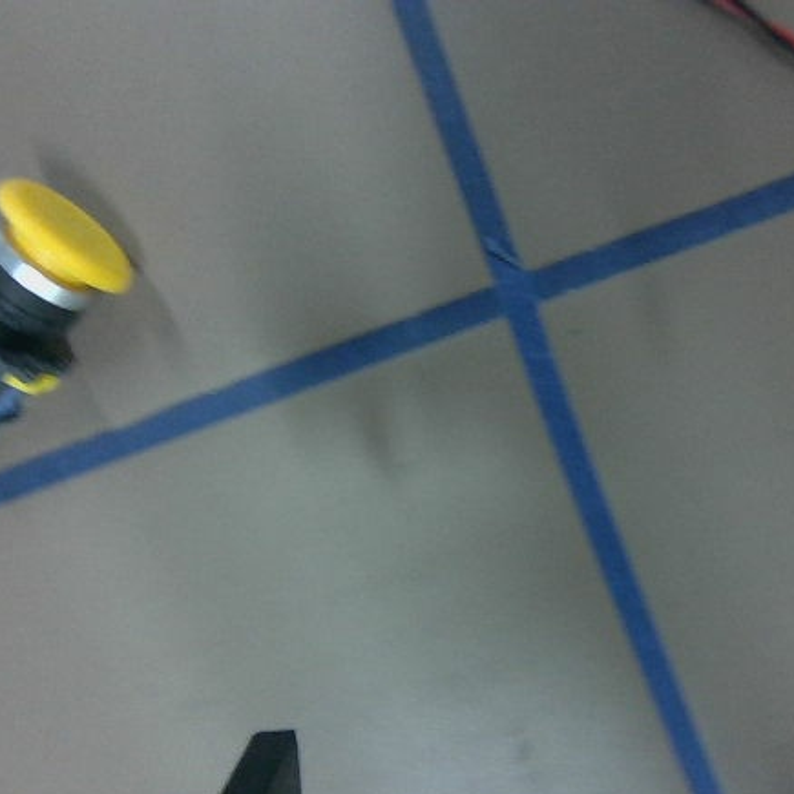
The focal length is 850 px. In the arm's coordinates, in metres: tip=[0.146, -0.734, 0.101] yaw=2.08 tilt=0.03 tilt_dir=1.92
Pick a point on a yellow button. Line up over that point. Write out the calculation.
Yellow button: pixel (52, 232)
Where the gripper would land: (515, 579)
Gap right in the picture: about -0.120 m
Gap up in the picture: about 0.107 m
Picture right, in the arm's axes = (cos(yaw), sin(yaw)) = (cos(2.08), sin(2.08)) = (-0.487, 0.873)
Picture up, in the arm's axes = (-sin(yaw), cos(yaw)) = (-0.873, -0.487)
Move = gap right * picture right + gap up * picture up = -0.120 * (-0.487, 0.873) + 0.107 * (-0.873, -0.487) = (-0.035, -0.157) m
Target = tip + move = (0.146, -0.734) + (-0.035, -0.157) = (0.111, -0.891) m
Length of the move = sqrt((-0.035)^2 + (-0.157)^2) = 0.161 m
Lined up before moving (within 0.02 m)? 0.161 >= 0.02, so no
